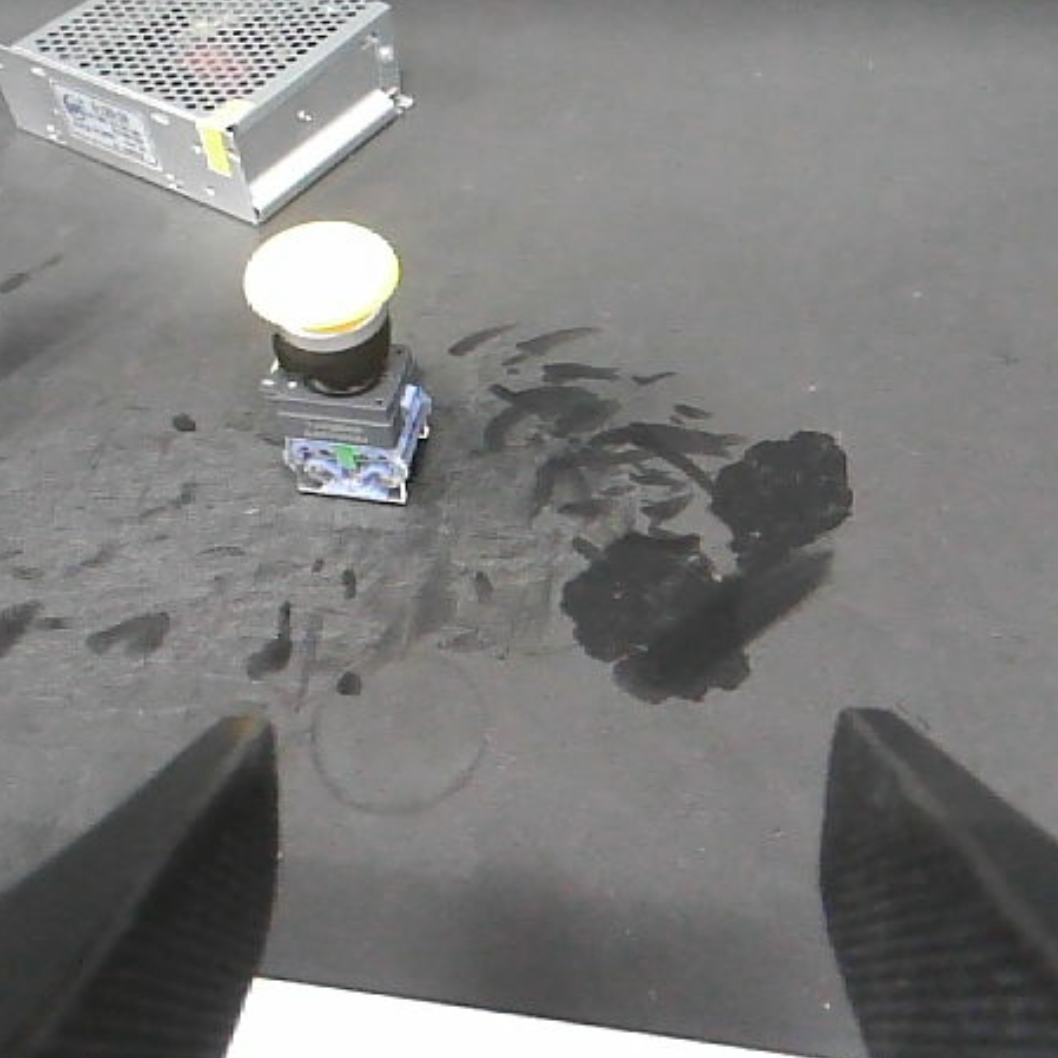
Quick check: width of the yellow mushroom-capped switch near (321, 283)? My estimate is 0.037 m.
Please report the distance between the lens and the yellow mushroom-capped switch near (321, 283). Estimated at 0.293 m.
